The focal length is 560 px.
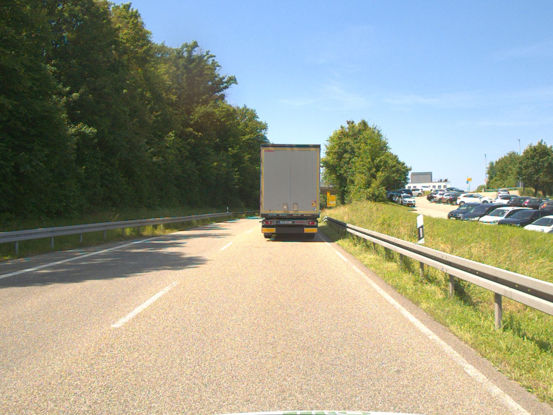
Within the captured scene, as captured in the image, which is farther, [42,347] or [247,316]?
[247,316]

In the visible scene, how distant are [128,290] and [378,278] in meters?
5.14

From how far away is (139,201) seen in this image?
43544 millimetres

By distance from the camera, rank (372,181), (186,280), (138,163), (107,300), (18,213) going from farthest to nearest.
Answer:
(372,181)
(138,163)
(18,213)
(186,280)
(107,300)

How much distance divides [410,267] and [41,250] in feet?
44.0

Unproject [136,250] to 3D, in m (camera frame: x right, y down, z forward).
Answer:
(-4.70, 1.38, 18.99)

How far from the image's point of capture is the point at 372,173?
2520 inches

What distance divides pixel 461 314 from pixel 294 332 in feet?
7.81

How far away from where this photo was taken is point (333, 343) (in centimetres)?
633

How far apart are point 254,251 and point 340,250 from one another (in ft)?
9.61

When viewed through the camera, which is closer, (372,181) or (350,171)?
(372,181)

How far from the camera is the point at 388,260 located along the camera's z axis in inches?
585

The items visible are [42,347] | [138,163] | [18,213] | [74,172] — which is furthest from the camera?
[138,163]

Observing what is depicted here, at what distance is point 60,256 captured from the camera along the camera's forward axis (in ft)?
57.8

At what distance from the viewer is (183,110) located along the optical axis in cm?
6469

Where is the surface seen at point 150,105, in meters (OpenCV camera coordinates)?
(-10.76, -8.26, 47.99)

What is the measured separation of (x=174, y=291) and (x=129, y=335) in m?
3.39

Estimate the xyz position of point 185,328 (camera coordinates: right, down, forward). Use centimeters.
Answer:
(-113, 144, 703)

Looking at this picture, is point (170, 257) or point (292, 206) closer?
point (170, 257)

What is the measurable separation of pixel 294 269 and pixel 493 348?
7.61 m

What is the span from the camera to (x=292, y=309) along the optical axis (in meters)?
8.35

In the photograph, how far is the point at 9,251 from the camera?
17.9 metres

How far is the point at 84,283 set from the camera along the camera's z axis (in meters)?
11.1
